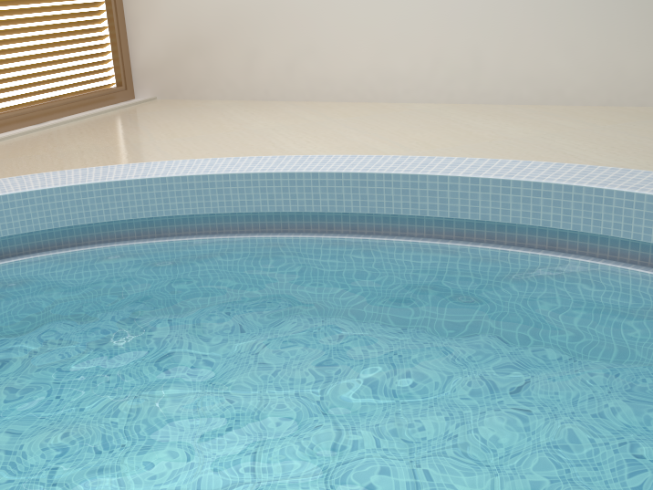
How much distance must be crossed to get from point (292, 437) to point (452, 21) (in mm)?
4270

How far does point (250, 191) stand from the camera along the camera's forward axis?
396 centimetres

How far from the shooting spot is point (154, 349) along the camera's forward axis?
287cm

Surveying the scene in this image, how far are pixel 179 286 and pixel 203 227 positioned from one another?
2.44ft

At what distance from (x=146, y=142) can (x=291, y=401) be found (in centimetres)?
314

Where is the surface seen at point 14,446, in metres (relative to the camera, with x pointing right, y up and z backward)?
(-0.90, -0.58, -2.30)

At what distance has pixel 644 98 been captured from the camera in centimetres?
547

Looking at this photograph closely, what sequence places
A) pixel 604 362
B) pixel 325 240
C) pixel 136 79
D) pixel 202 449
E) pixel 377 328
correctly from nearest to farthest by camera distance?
pixel 202 449 → pixel 604 362 → pixel 377 328 → pixel 325 240 → pixel 136 79

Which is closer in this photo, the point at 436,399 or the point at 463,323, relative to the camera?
the point at 436,399

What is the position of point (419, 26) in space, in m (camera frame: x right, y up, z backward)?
(0.68, 1.59, -5.94)

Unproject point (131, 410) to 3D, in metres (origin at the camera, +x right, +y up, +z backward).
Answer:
(-0.60, -0.51, -2.46)

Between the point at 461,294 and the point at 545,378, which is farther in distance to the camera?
the point at 461,294

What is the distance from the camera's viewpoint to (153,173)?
3.99 m

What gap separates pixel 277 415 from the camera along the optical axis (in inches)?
94.2

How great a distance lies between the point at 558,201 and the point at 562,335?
843mm

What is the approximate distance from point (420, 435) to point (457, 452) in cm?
12

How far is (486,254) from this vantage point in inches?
143

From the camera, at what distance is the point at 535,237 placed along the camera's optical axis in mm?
3683

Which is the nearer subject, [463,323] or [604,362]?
[604,362]

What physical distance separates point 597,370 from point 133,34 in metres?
5.55

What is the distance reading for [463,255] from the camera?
364cm

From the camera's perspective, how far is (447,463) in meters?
2.12

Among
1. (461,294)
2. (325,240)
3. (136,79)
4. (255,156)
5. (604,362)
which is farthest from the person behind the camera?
(136,79)
